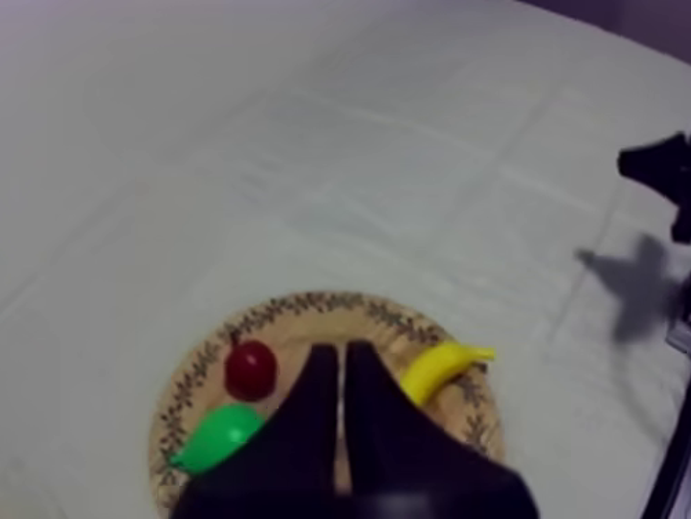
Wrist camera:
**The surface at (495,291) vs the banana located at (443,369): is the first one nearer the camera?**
no

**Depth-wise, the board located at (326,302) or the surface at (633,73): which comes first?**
Between the board located at (326,302) and the surface at (633,73), the lens is nearest to the board located at (326,302).

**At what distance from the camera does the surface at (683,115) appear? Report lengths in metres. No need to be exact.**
In this image, the depth of the surface at (683,115) is roughly 0.78 metres.

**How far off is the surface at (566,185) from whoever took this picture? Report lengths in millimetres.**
The surface at (566,185) is at a depth of 678 millimetres.

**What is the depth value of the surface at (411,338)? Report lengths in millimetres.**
In this image, the depth of the surface at (411,338) is roughly 545 millimetres.

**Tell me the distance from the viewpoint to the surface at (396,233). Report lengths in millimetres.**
The depth of the surface at (396,233) is 646 millimetres.

